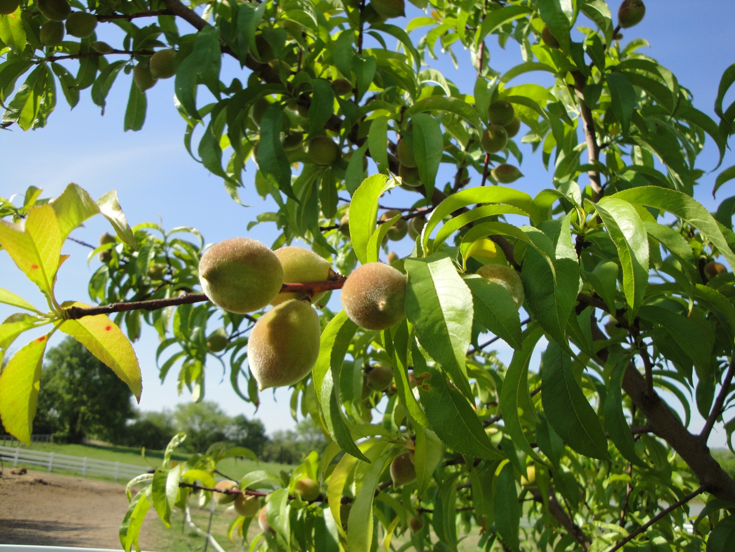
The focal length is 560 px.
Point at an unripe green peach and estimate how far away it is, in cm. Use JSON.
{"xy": [284, 344], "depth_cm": 25.8}
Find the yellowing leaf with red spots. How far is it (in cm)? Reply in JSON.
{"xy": [106, 346], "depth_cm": 24.7}
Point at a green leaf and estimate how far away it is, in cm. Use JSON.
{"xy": [441, 314], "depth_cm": 20.8}
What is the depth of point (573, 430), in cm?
28.8
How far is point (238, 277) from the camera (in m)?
0.25
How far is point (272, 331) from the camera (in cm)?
26.0
